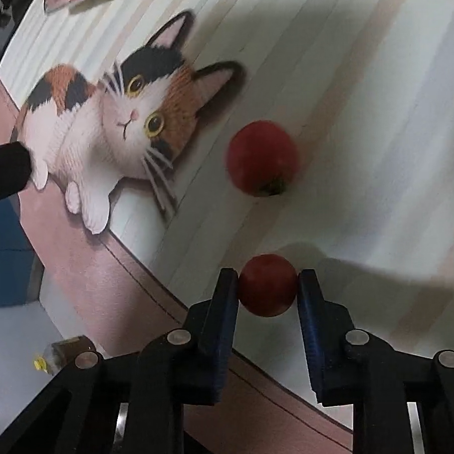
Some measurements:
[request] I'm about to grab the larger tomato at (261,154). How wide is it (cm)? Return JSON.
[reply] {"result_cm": 3.1}
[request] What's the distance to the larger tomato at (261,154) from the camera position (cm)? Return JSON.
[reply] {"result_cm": 12.2}
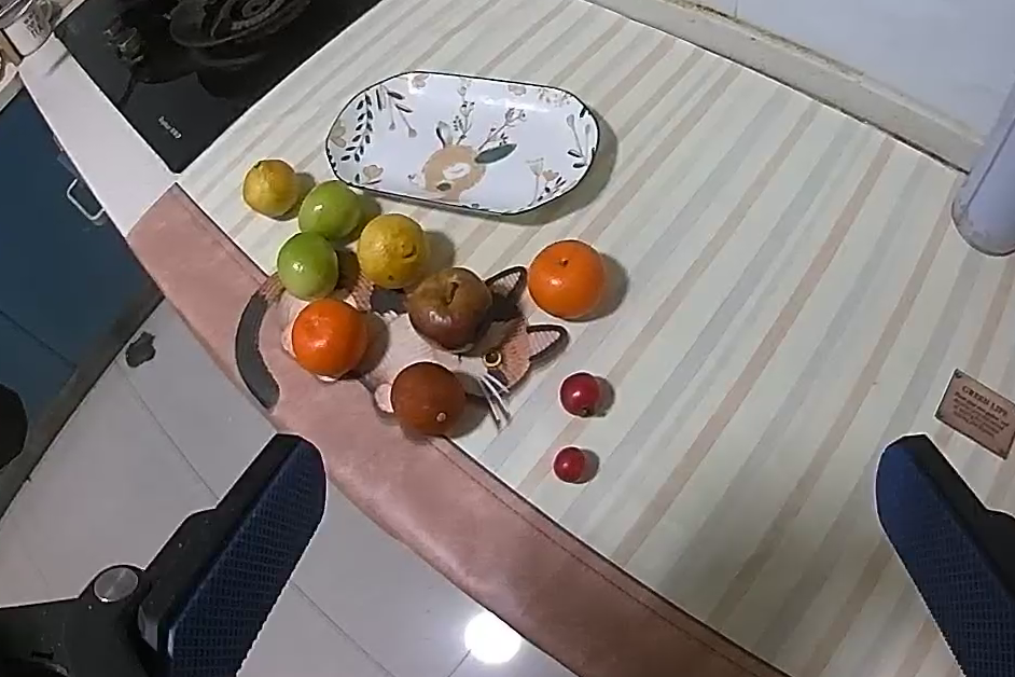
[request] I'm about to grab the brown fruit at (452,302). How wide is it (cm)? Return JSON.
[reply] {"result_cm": 6.0}
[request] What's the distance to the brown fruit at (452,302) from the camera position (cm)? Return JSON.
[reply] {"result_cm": 49.4}
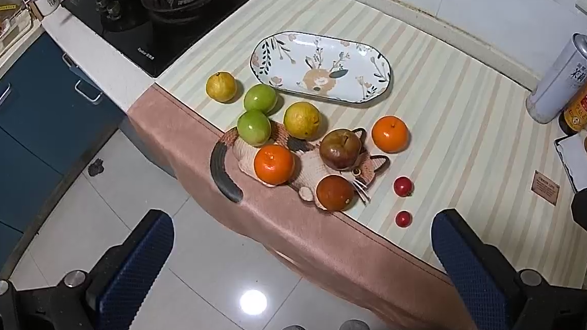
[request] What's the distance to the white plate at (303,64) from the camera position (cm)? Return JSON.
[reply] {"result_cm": 63.3}
